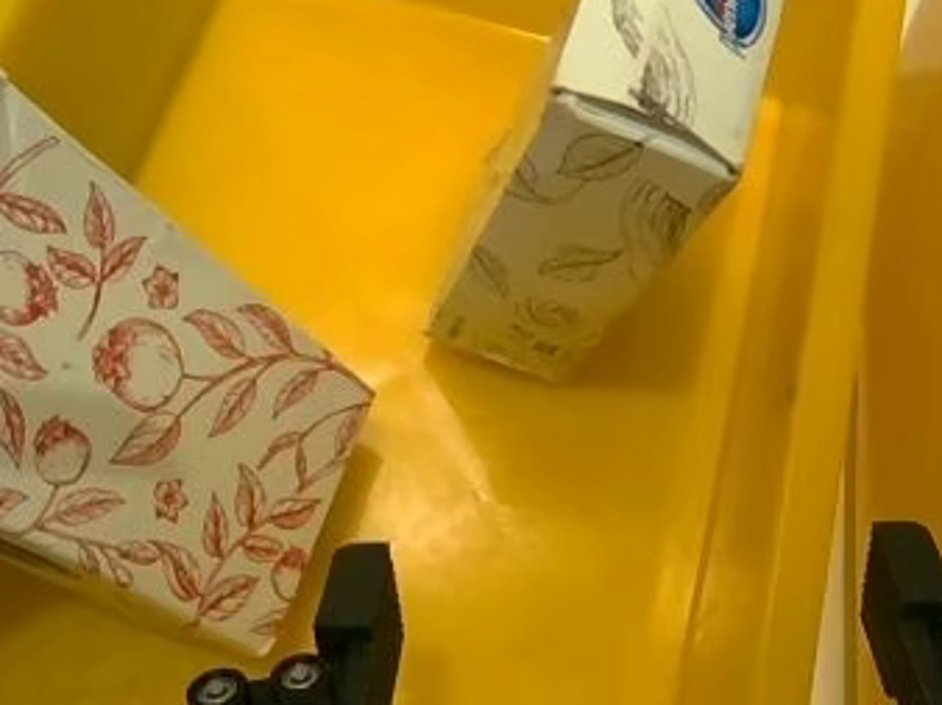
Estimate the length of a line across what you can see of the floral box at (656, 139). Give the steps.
True size ≈ 3.5 cm
Opposite edges: (538, 84), (735, 177)
Apparent size = √((735 − 538)² + (177 − 84)²) = 218 px
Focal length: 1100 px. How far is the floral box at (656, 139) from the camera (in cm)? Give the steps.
Depth = focal length × true size / apparent size = 1100 × 3.5 / 218 = 17.7 cm
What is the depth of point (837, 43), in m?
0.265
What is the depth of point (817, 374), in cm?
20.5
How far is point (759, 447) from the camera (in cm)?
23.2
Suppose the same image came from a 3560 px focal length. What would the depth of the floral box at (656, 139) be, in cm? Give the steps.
Depth = focal length × true size / apparent size = 3560 × 3.5 / 218 = 57.2 cm
